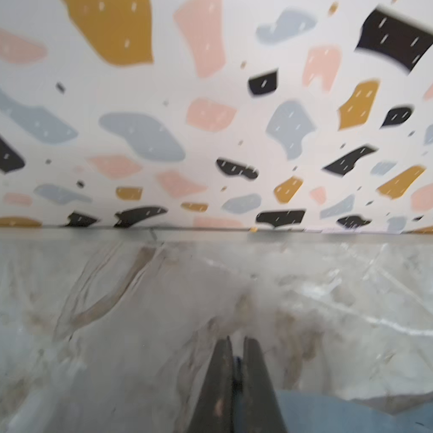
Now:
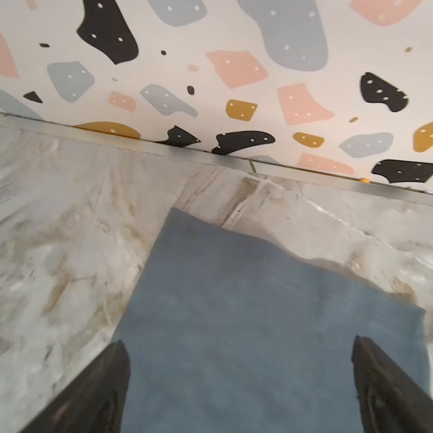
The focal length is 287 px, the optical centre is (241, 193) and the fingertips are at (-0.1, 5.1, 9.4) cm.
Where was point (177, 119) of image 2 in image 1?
[75, 206]
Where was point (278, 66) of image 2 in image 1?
[148, 161]
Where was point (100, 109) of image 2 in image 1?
out of view
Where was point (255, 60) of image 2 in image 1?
[128, 159]
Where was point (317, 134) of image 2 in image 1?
[200, 202]
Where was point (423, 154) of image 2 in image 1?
[288, 204]
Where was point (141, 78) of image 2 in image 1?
[32, 181]
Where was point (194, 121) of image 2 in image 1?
[90, 206]
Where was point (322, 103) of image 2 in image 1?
[194, 181]
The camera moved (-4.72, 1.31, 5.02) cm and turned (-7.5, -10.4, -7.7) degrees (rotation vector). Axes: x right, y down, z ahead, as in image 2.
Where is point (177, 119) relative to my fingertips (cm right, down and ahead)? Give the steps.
Match in image 1: (75, 206)
Lens distortion: small
Without the rotation = (75, 206) rotated by (7.5, 10.4, 7.7) degrees = (140, 151)
Shift in x = 140 - 177 = -37 px
Pixels from centre = 140 - 241 = -101 px
Depth = (focal length * move right - pixels from centre * move ahead) / shift = (287 * (-4.72) - (-101) * 5.02) / (-37) = (-1354.64 - (-507.02)) / (-37) = -847.62 / (-37) = 22.9 cm
Right of the camera ≈ -5.1 cm
Down from the camera ≈ -5.5 cm
From the fingertips = (right, down, depth) - fingertips = (-5.1, -5.5, 22.9) - (-0.1, 5.1, 9.4) = (-5.0, -10.6, 13.5) cm
Between the fingers? no
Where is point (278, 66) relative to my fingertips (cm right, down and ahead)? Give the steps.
Match in image 1: (148, 161)
Lens distortion: small
Without the rotation = (148, 161) rotated by (7.5, 10.4, 7.7) degrees = (209, 116)
Shift in x = 209 - 278 = -69 px
Pixels from centre = 209 - 241 = -32 px
Depth = (focal length * move right - pixels from centre * move ahead) / shift = (287 * (-4.72) - (-32) * 5.02) / (-69) = (-1354.64 - (-160.64)) / (-69) = -1194 / (-69) = 17.3 cm
Right of the camera ≈ 2.2 cm
Down from the camera ≈ -7.1 cm
From the fingertips = (right, down, depth) - fingertips = (2.2, -7.1, 17.3) - (-0.1, 5.1, 9.4) = (2.3, -12.2, 7.9) cm
Between the fingers? no
